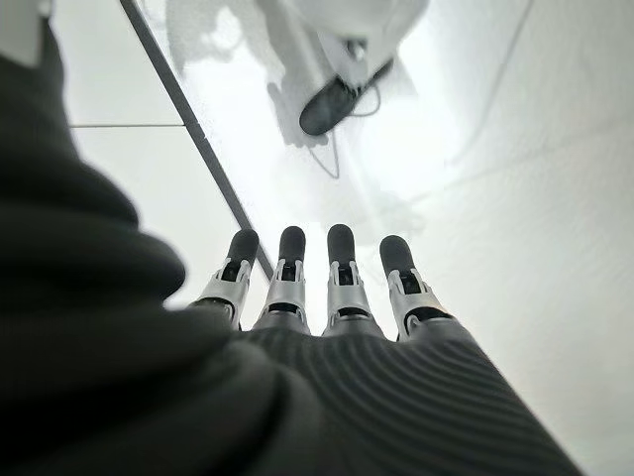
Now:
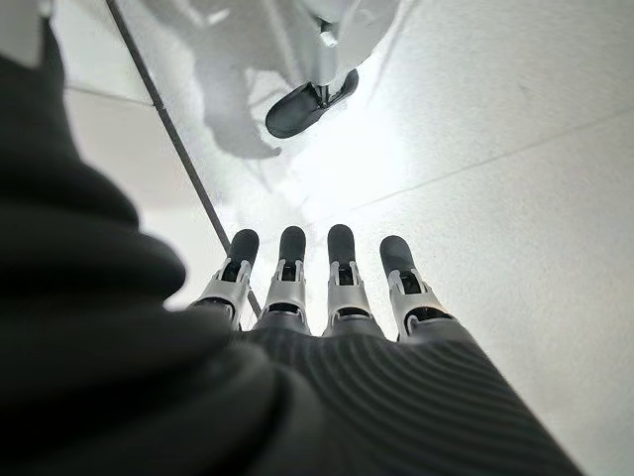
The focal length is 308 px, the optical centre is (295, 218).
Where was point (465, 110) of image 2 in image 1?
[510, 98]
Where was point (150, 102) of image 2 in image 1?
[180, 123]
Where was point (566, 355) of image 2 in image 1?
out of view
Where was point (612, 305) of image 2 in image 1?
out of view
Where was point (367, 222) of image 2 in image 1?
[400, 224]
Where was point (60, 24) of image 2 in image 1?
[94, 67]
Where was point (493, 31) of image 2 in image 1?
[542, 5]
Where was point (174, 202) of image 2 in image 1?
[204, 215]
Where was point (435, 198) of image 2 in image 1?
[477, 197]
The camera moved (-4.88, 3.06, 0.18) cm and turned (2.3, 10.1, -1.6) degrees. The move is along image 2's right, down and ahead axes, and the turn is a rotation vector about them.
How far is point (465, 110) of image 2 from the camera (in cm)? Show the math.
Same point in image 1: (510, 98)
Lens distortion: too large to triangulate
Depth ~ 55.8 cm
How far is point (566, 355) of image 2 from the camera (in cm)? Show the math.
Same point in image 1: out of view, so can't triangulate
Depth ~ 64.1 cm
